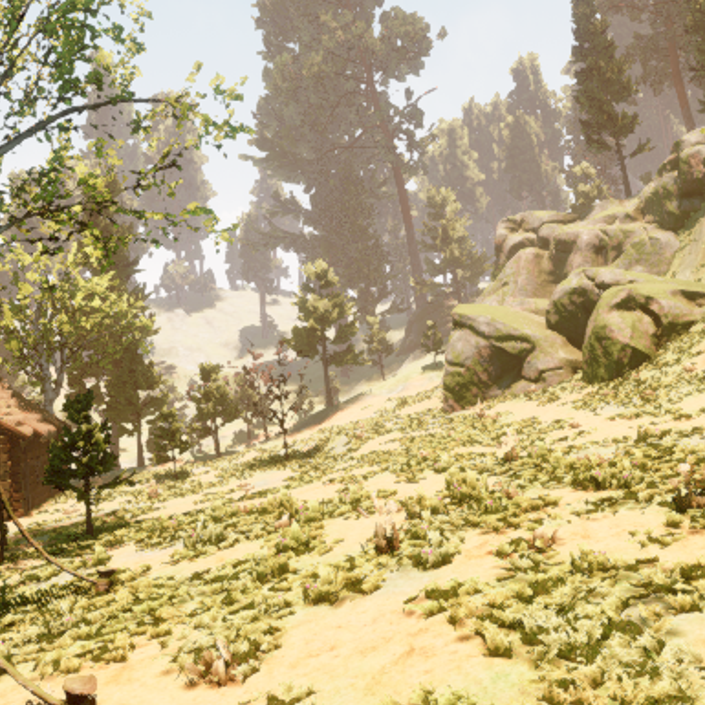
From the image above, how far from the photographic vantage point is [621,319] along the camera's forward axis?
21.9 metres

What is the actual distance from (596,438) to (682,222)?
72.6 ft

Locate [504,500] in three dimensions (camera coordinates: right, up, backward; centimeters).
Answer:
(266, -251, -1005)

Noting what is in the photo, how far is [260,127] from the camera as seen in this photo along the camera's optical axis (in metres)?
79.5

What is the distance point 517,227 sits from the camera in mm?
43801

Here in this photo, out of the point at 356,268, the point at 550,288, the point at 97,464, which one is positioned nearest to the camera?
the point at 97,464

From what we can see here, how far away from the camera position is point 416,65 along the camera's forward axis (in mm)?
71537

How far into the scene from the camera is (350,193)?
70294 mm

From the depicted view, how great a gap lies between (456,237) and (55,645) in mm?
57150

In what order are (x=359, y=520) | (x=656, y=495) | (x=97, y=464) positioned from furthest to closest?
(x=97, y=464)
(x=359, y=520)
(x=656, y=495)

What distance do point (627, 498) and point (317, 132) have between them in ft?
251

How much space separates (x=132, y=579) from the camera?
10273mm

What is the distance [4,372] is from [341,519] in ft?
216

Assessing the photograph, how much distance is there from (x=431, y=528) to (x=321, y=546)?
1971 millimetres

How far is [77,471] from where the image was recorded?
1557 centimetres

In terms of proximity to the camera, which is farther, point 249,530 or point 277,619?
point 249,530

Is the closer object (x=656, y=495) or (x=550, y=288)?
(x=656, y=495)

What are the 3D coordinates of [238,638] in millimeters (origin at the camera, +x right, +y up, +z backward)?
(-1199, -3150, -7087)

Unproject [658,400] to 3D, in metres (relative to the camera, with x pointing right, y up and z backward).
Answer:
(8.99, -1.38, -16.30)

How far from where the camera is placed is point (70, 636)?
27.0ft

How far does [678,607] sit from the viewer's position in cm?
523

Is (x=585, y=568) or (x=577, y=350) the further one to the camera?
(x=577, y=350)

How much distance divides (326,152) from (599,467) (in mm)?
71316
